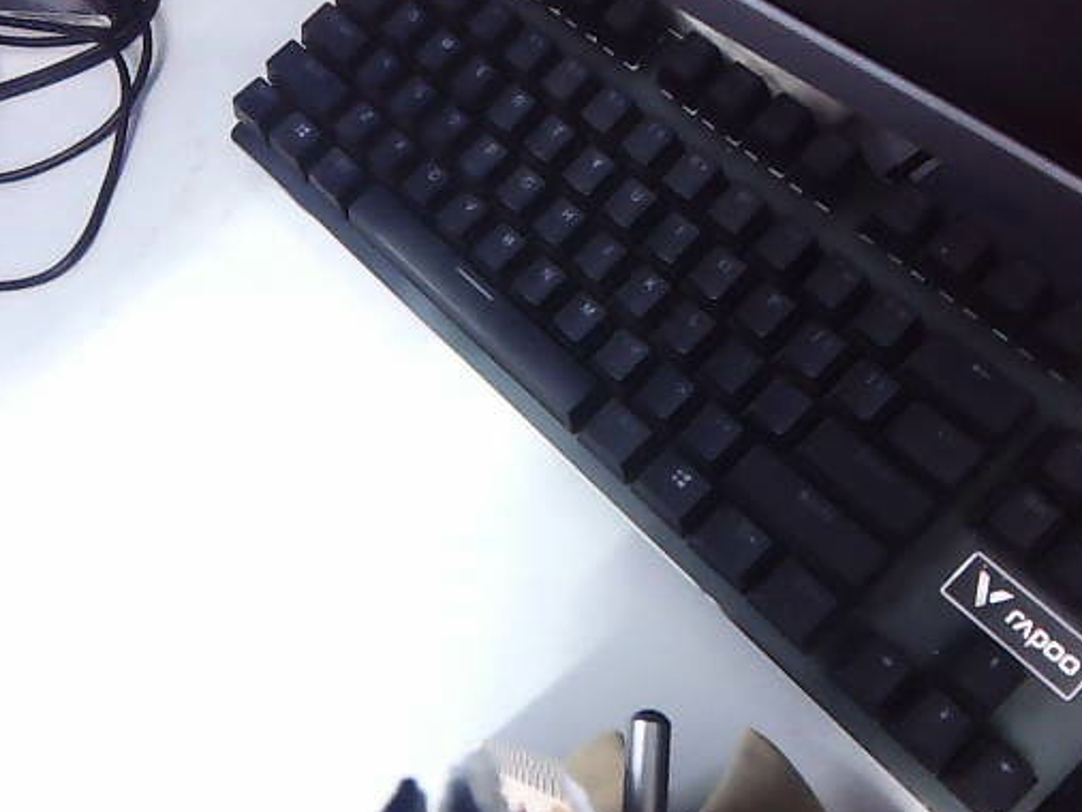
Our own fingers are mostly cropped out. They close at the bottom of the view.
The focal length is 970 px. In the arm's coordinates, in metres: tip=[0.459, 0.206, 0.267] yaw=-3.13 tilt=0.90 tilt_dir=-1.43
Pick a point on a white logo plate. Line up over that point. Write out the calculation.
White logo plate: at (1025, 625)
Going straight down, the gripper lands at: (618, 766)
Error right in the image ≈ 0.112 m
Error up in the image ≈ 0.039 m
Image right, in the arm's axes = (cos(yaw), sin(yaw)) = (cos(-3.13), sin(-3.13)) = (-1.000, -0.012)
Image up, in the arm's axes = (-sin(yaw), cos(yaw)) = (0.012, -1.000)
Move = error right * image right + error up * image up = 0.112 * (-1.000, -0.012) + 0.039 * (0.012, -1.000) = (-0.112, -0.040) m
Goal = tip + move = (0.459, 0.206) + (-0.112, -0.040) = (0.347, 0.166) m
Length of the move = sqrt((-0.112)^2 + (-0.040)^2) = 0.119 m
Lined up before moving (within 0.02 m)? 0.119 >= 0.02, so no
